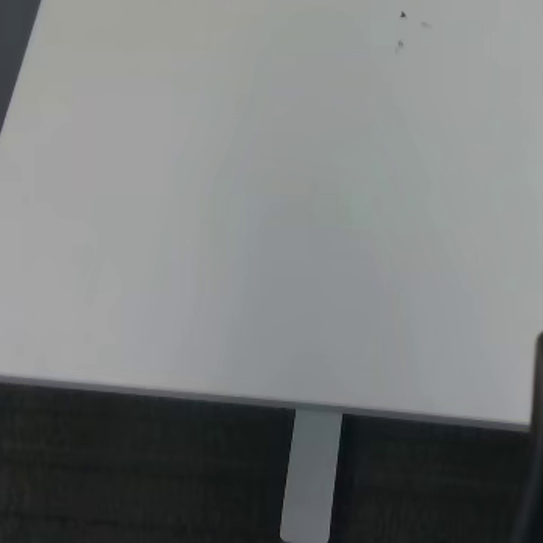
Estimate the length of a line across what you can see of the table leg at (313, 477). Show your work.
Actual size ≈ 6.6 cm
Endpoints: (289, 475), (335, 480)
Apparent size = sqrt((335 - 289)^2 + (480 - 475)^2) = 46 px
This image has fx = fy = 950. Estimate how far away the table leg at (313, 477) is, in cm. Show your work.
Distance from the camera = focal length * actual size / apparent size = 950 * 6.6 / 46 = 136.3 cm
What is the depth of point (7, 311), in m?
0.508
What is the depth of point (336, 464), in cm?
136.6
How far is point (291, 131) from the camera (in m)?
0.550
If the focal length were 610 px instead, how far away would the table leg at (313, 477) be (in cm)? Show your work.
Distance from the camera = focal length * actual size / apparent size = 610 * 6.6 / 46 = 87.5 cm
